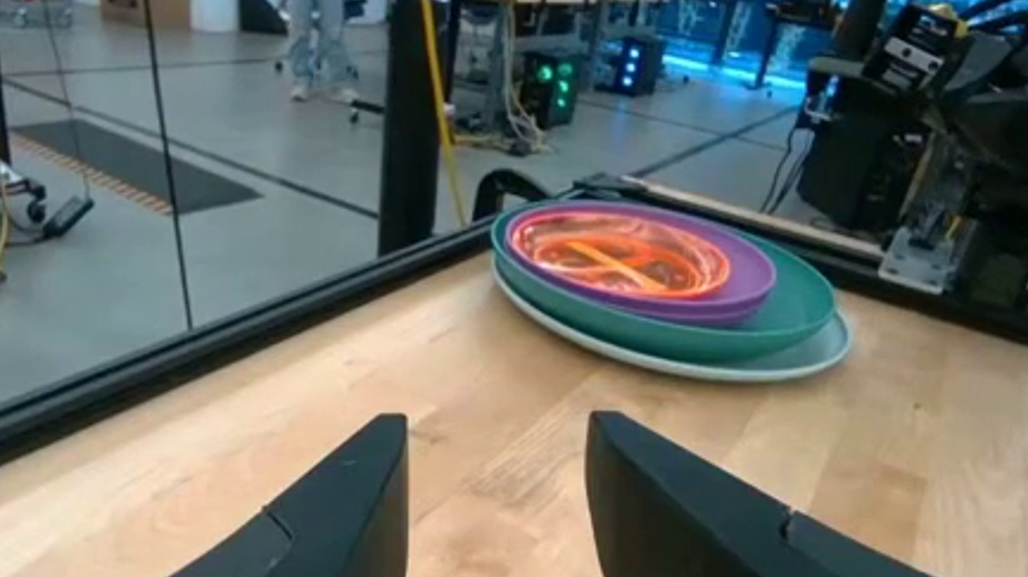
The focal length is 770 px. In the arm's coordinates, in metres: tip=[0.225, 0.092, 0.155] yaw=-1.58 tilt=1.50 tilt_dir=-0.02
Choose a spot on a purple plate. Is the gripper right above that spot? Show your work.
Purple plate: at (734, 302)
Going straight down, the gripper lands: below the image
Offset right in the image ≈ 0.206 m
Offset up in the image ≈ 0.369 m
Image right, in the arm's axes = (cos(yaw), sin(yaw)) = (cos(-1.58), sin(-1.58)) = (-0.009, -1.000)
Image up, in the arm's axes = (-sin(yaw), cos(yaw)) = (1.000, -0.009)
Move = offset right × image right + offset up × image up = 0.206 × (-0.009, -1.000) + 0.369 × (1.000, -0.009) = (0.367, -0.209) m
New position = tip + move = (0.225, 0.092) + (0.367, -0.209) = (0.592, -0.117) m
Distance to move = √(0.367² + (-0.209)²) = 0.422 m
Lined up (within 0.02 m)? 0.422 ≥ 0.02, so no
